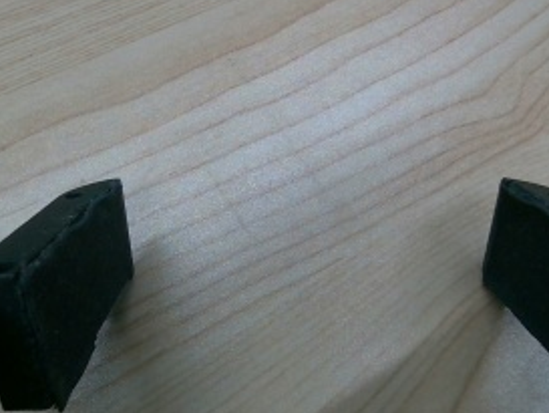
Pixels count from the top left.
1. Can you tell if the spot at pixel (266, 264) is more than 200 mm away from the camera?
No.
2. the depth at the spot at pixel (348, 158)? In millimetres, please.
114 mm.
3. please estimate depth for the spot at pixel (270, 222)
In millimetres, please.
107 mm.
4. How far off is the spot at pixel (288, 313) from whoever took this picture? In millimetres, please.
98 mm.
